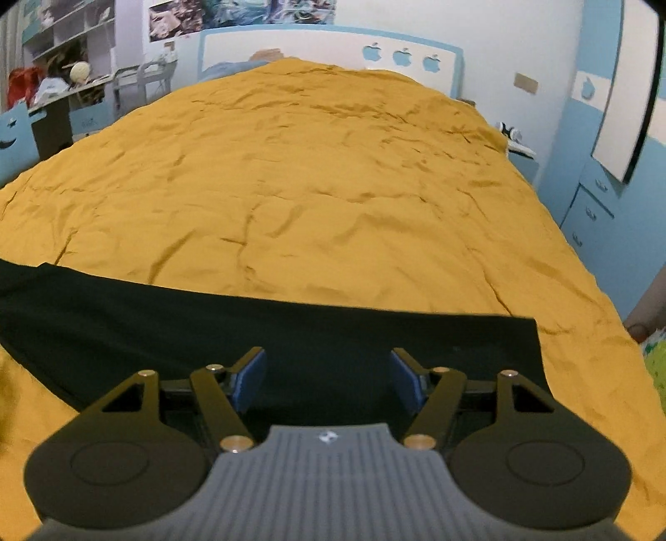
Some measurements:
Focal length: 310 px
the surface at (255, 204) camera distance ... 52.3 cm
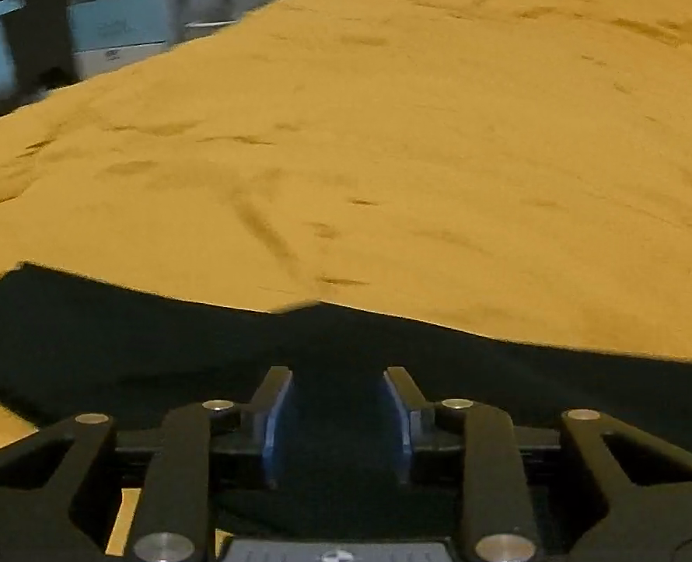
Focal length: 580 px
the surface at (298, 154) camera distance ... 60.7 cm
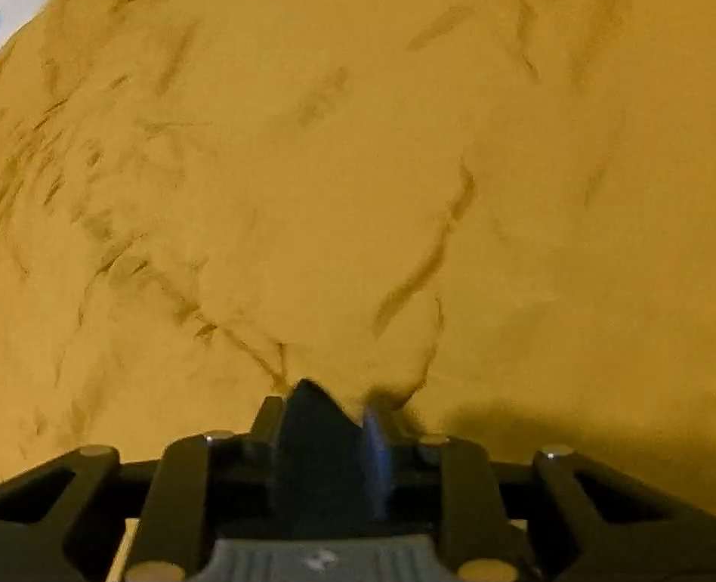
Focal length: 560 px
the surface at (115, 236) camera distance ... 48.9 cm
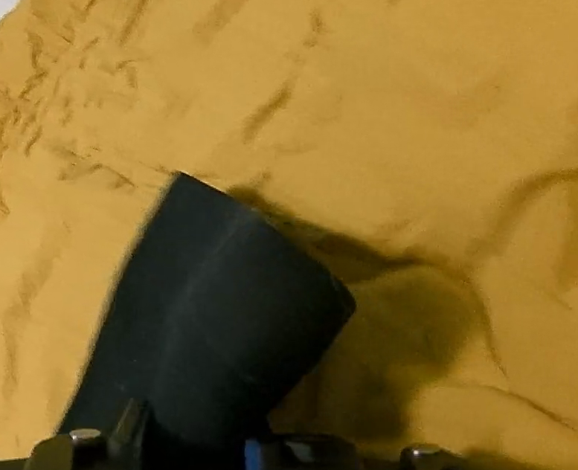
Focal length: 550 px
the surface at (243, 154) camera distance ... 28.1 cm
